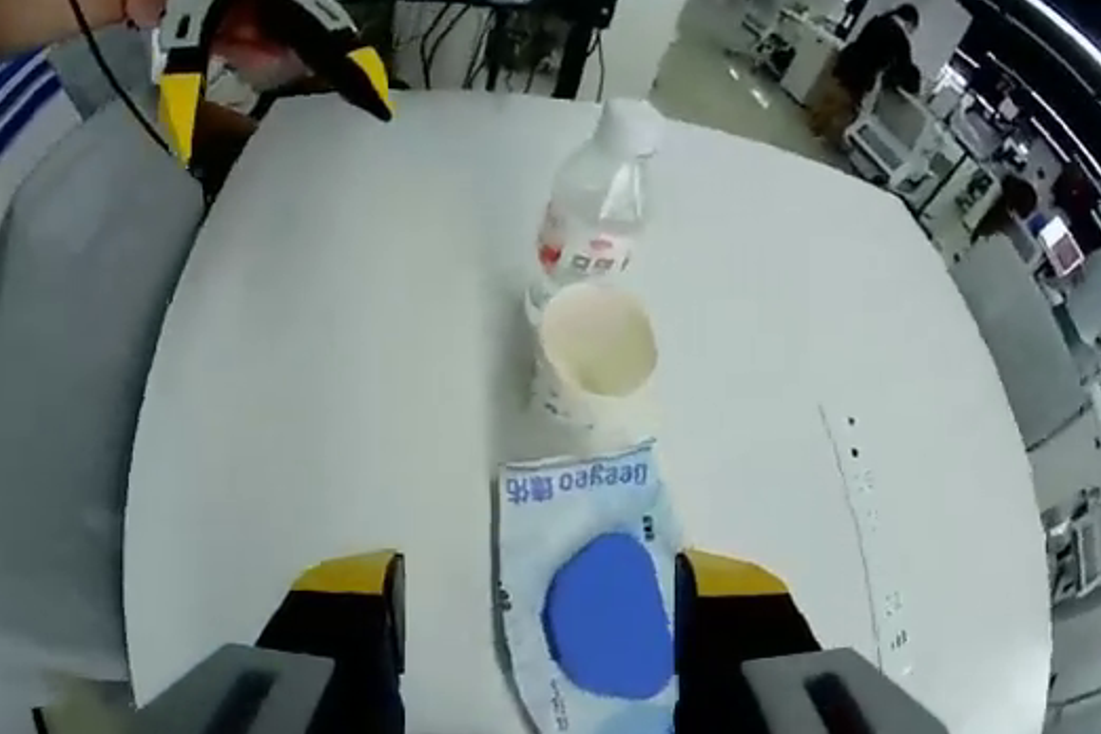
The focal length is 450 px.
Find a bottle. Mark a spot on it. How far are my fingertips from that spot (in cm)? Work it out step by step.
Where the fingertips would meet: pixel (567, 537), depth ≈ 12.8 cm
Bottle: pixel (597, 207), depth ≈ 22.3 cm
Forward = object depth - fingertip depth = 22.3 - 12.8 = 9.5 cm
Right of the fingertips ≈ 2.4 cm
Down from the fingertips ≈ -13.3 cm
Total distance = √(forward² + right² + down²) = √(9.5² + 2.4² + (-13.3)²) = 16.5 cm
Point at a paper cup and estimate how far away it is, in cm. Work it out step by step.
Pixel: (597, 340)
Edges: (537, 366), (655, 369)
Apparent size = √((655 - 537)² + (369 - 366)²) = 118 px
Actual size ≈ 6.3 cm
Depth = focal length × actual size / apparent size = 450 × 6.3 / 118 = 24.0 cm
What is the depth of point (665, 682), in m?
0.20
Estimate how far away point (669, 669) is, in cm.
20.7
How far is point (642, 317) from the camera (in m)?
0.25
